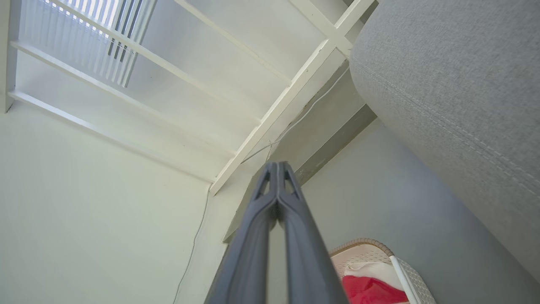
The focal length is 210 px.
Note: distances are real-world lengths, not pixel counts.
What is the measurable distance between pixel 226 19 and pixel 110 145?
0.69 meters

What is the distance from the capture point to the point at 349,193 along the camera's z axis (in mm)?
628

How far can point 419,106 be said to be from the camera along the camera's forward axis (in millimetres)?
217

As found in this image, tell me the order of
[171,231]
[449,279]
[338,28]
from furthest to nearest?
1. [171,231]
2. [338,28]
3. [449,279]

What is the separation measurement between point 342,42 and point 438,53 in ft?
1.73

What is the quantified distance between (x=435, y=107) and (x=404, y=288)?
0.25 metres

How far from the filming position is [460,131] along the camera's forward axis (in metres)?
0.17

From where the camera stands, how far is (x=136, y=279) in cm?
84.4

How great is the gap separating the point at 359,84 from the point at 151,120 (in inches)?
34.50

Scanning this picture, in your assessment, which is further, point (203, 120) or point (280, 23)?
point (203, 120)

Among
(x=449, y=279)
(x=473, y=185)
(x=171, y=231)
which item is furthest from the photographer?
(x=171, y=231)

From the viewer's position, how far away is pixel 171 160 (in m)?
0.91

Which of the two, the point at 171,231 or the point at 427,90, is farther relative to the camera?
the point at 171,231

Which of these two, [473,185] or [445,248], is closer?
[473,185]

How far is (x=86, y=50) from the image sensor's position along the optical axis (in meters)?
0.73

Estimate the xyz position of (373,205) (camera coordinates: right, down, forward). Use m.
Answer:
(0.278, 0.144, 0.545)

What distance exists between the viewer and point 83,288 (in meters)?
0.75

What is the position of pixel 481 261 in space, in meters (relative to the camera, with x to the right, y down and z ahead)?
(0.362, 0.188, 0.329)

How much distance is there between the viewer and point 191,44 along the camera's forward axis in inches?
32.05

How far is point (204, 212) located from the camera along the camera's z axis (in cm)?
99.4

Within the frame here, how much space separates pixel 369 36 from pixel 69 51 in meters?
1.01

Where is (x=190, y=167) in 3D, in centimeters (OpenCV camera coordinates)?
(-36.2, 7.6, 94.7)
